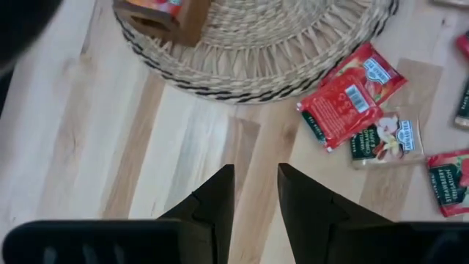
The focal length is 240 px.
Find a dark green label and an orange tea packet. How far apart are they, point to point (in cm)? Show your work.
Dark green label: pixel (445, 174), depth ≈ 25.3 cm
Orange tea packet: pixel (382, 80), depth ≈ 25.9 cm
Offset in the image plane ≈ 12.2 cm
Depth offset = 25.9 - 25.3 = 0.6 cm
Distance = sqrt(offset in the image plane^2 + depth offset^2) = sqrt(12.2^2 + 0.6^2) = 12.2 cm
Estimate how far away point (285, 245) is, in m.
0.28
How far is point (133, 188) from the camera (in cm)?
30.5
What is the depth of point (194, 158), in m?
0.29
